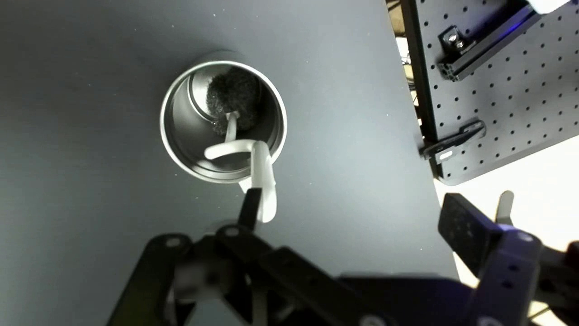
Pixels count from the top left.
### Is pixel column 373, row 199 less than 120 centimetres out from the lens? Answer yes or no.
yes

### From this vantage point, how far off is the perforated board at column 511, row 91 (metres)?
0.521 metres

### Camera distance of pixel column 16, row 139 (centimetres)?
41.4 centimetres

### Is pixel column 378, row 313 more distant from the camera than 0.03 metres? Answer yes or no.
yes

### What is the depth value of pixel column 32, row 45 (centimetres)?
38.4 centimetres

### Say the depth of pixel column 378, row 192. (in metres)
0.535 metres

